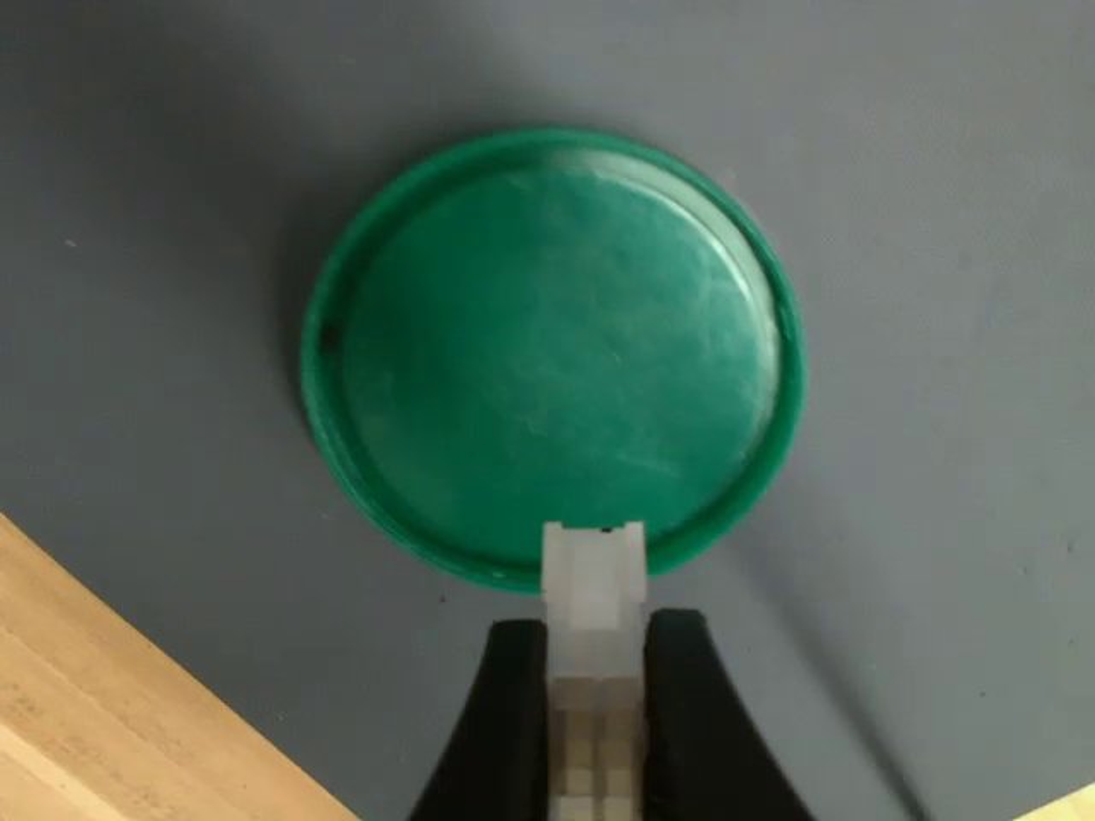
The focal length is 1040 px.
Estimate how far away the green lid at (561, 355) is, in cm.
18.4
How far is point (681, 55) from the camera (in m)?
0.165
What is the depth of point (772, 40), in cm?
16.4
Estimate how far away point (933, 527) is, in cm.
20.6
